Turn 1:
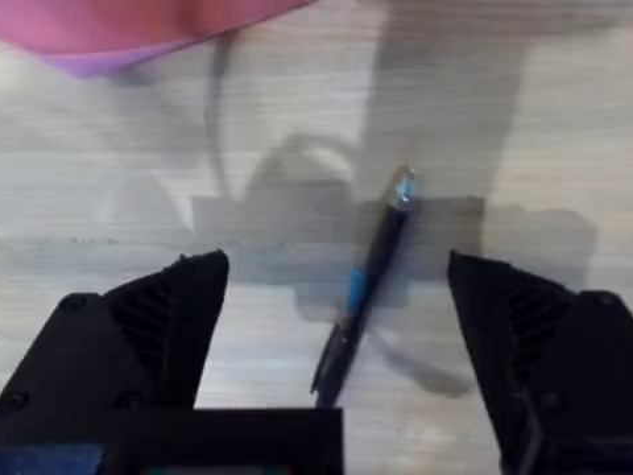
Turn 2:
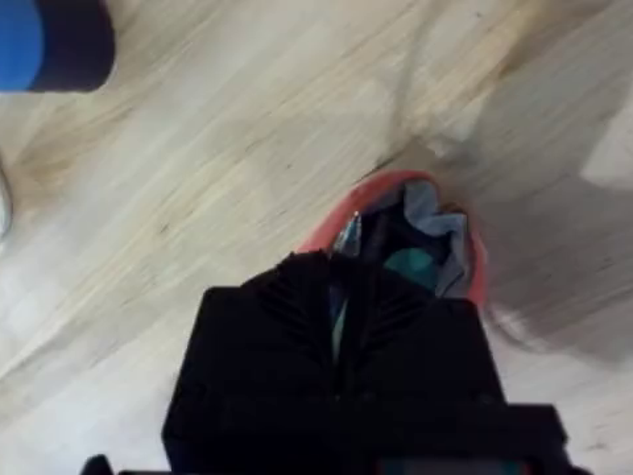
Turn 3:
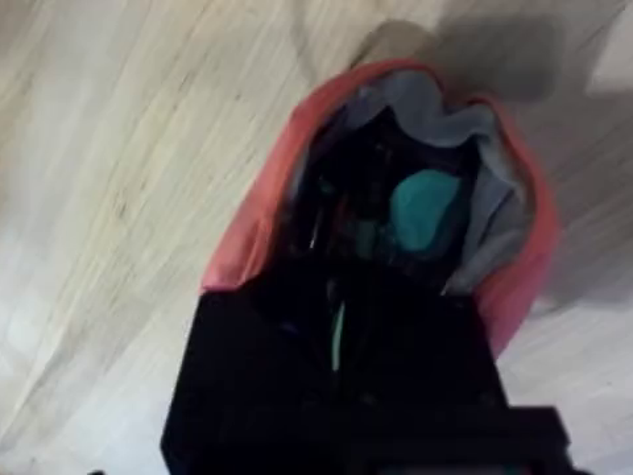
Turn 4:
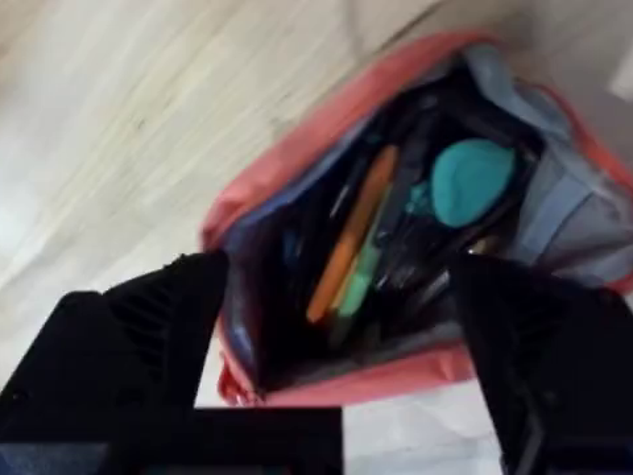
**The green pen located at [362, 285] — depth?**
23.6 cm

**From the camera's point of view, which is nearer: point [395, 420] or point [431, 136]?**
point [431, 136]

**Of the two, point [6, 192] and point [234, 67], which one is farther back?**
point [6, 192]

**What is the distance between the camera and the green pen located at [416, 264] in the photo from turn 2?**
25.5 cm

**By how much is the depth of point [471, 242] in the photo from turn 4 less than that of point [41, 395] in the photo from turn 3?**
25.5 cm

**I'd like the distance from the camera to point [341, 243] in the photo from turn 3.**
21.5 cm

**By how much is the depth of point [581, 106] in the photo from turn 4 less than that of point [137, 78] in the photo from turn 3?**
5.9 cm

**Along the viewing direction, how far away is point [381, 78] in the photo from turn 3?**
17.9 cm

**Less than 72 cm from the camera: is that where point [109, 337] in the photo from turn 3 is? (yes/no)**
yes

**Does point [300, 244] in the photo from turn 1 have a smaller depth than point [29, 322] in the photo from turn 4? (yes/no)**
yes

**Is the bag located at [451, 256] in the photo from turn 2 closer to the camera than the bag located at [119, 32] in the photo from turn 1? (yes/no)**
no

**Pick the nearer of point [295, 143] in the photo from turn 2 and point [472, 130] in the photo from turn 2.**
point [472, 130] in the photo from turn 2

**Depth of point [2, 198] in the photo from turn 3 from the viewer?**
34.7 cm

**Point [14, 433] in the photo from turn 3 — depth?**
54.7 cm

